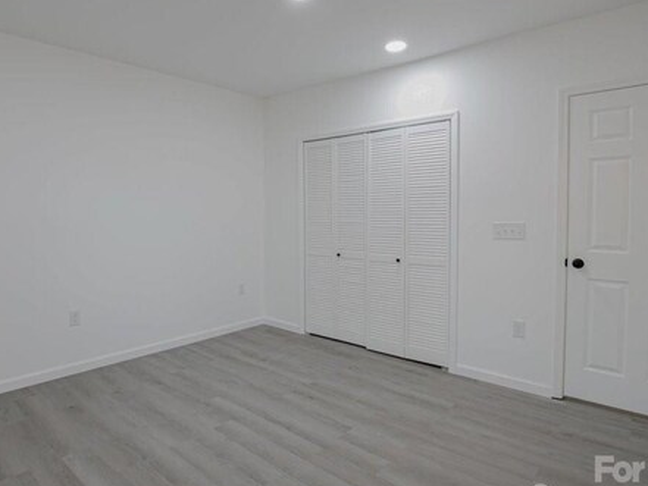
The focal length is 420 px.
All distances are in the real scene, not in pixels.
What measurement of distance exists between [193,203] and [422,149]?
2.31m

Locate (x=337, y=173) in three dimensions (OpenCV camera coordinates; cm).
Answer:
(12, -73, 441)

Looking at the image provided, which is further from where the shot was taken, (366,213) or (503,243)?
(366,213)

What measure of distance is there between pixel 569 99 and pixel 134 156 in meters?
3.52

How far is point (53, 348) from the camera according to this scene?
3.22 meters

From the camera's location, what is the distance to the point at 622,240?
306 centimetres

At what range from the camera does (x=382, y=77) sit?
3.99 meters

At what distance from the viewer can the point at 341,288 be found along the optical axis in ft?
14.6

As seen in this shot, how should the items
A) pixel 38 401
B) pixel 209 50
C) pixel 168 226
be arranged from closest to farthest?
pixel 38 401 < pixel 209 50 < pixel 168 226

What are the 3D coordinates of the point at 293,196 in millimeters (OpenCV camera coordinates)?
(-372, -543, 4778)

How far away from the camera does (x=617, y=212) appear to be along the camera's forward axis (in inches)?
120

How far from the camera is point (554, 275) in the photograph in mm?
3256

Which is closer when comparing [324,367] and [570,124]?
[570,124]

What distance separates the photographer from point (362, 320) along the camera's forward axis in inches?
170

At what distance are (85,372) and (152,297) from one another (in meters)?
0.85

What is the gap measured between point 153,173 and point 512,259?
3.20 metres

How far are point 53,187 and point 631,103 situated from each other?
4.21 m

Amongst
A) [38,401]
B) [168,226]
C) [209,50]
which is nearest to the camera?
[38,401]

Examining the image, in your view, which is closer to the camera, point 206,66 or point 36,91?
point 36,91

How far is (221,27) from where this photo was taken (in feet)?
9.62

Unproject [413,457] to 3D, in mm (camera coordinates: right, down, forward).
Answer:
(475, 1173, 2429)

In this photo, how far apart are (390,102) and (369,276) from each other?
1674 mm

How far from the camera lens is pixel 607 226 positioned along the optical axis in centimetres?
310
